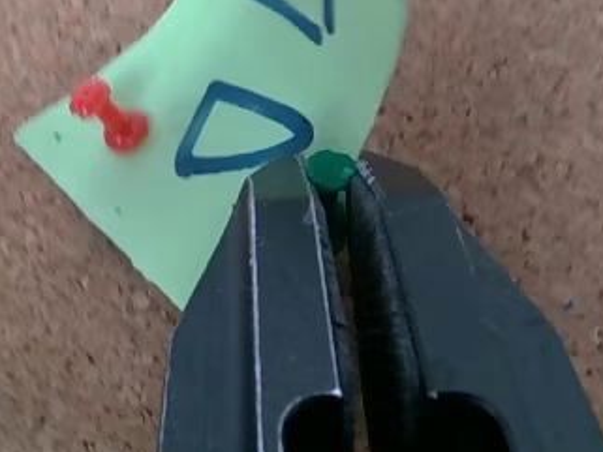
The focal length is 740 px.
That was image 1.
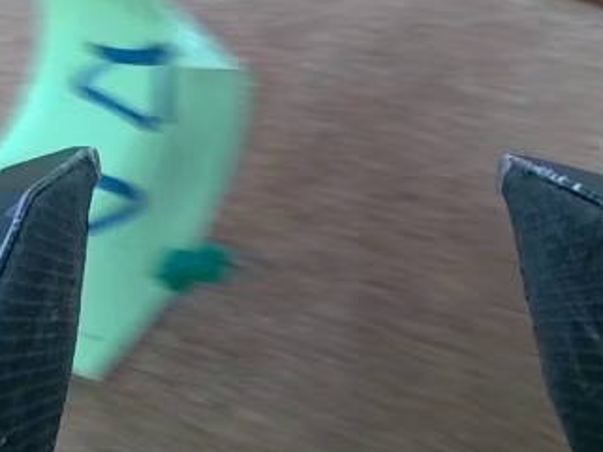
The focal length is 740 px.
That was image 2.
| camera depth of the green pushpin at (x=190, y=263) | 14.2 centimeters |
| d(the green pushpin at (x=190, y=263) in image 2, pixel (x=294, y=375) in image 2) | 2.9 centimeters |
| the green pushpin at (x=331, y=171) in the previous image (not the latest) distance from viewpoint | 9.9 centimeters |
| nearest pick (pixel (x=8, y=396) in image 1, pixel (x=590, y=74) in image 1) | Pixel (x=8, y=396) in image 1 |
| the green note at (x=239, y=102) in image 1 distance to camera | 11.6 centimeters |
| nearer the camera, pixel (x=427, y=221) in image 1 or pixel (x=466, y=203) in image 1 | Pixel (x=427, y=221) in image 1 |
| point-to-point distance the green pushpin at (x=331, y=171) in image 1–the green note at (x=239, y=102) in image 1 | 2.5 centimeters |
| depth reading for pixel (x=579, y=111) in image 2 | 15.2 centimeters |
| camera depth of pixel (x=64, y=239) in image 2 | 8.7 centimeters |
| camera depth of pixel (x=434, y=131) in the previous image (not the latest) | 12.0 centimeters |
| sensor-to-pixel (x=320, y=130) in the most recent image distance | 15.4 centimeters |
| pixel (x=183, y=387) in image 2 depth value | 13.1 centimeters |
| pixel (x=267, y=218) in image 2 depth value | 14.5 centimeters |
